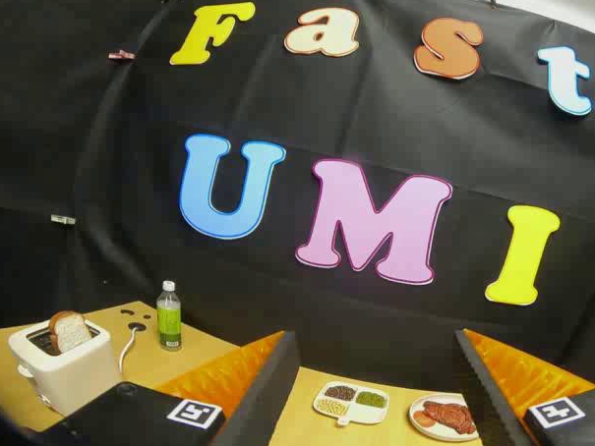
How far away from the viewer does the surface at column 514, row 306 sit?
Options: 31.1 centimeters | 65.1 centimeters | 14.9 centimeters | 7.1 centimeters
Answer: 65.1 centimeters
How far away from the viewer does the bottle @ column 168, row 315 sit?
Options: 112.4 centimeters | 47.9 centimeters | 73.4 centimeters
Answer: 73.4 centimeters
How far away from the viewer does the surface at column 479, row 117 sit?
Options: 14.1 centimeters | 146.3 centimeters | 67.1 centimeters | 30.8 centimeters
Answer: 67.1 centimeters
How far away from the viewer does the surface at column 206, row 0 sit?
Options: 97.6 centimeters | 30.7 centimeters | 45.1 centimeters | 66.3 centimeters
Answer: 97.6 centimeters
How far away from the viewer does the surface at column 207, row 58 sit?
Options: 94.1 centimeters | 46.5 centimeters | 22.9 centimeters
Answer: 94.1 centimeters
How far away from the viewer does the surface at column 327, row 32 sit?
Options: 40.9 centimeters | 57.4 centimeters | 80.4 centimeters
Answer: 80.4 centimeters
